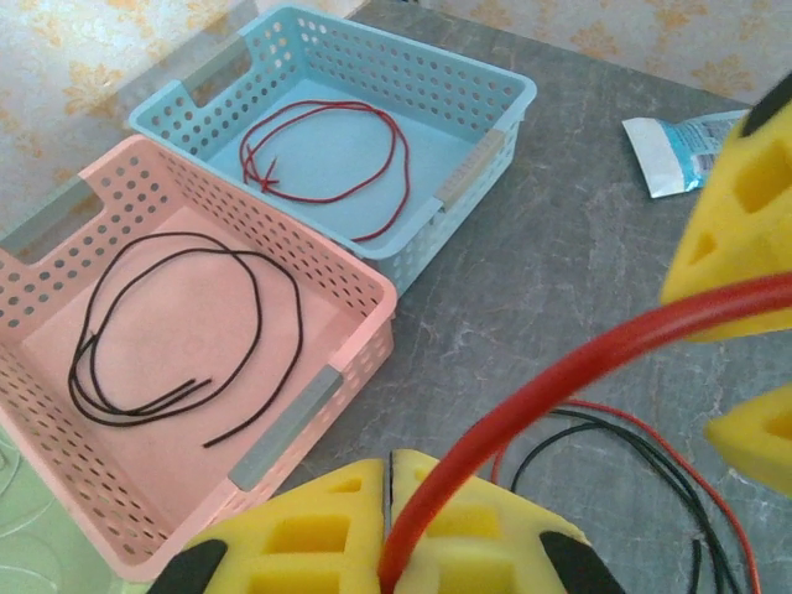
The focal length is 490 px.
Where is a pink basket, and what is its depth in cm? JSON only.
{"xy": [141, 488], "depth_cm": 33.6}
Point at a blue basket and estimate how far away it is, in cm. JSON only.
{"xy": [458, 108], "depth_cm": 44.9}
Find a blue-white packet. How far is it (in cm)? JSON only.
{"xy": [675, 154], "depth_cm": 41.2}
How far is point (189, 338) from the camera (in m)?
0.396
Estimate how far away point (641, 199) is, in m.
0.413
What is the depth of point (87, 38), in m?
0.411
